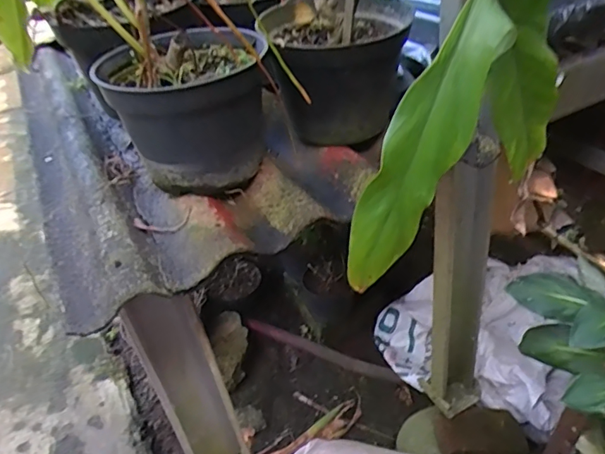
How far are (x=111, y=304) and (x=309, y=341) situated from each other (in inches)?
34.37

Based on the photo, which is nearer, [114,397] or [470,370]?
[470,370]

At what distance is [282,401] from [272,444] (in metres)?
0.10

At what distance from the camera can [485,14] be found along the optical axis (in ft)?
0.72

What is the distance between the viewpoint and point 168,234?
0.43 meters

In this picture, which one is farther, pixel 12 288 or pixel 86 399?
pixel 12 288

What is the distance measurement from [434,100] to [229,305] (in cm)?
106.9

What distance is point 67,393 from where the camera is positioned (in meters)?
1.03

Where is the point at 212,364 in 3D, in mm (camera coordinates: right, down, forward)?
(-103, 158, 564)

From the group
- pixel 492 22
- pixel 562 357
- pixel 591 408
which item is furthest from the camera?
pixel 562 357

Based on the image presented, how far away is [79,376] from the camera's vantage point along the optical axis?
1064 mm

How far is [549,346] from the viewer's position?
605 millimetres

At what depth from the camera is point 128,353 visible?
113.2cm

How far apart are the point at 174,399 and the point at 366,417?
57.2 cm

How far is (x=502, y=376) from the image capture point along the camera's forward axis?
92.7 centimetres

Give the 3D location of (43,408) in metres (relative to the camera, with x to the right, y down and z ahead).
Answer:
(-0.529, 0.372, 1.006)

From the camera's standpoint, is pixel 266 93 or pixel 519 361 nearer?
pixel 266 93

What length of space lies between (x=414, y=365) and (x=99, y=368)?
0.70 m

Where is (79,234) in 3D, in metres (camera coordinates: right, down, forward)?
(-0.202, 0.007, 0.444)

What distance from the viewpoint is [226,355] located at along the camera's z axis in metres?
1.11

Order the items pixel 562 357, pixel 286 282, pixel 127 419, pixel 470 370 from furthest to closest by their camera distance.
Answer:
pixel 286 282 > pixel 127 419 > pixel 470 370 > pixel 562 357

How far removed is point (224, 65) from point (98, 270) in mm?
223

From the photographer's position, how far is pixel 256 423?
3.397ft
